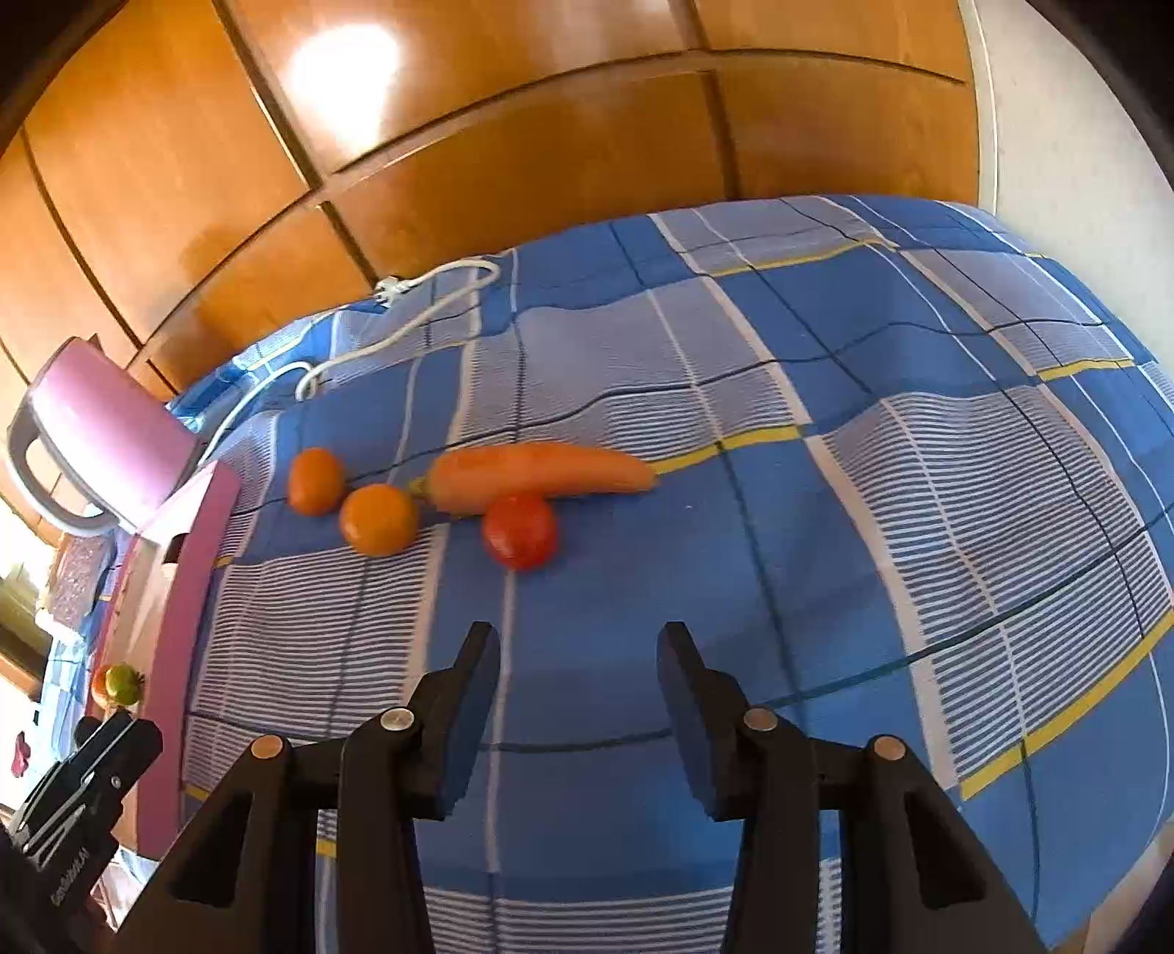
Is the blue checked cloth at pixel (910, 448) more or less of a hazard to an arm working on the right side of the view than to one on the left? more
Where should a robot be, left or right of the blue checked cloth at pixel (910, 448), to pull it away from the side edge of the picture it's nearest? left
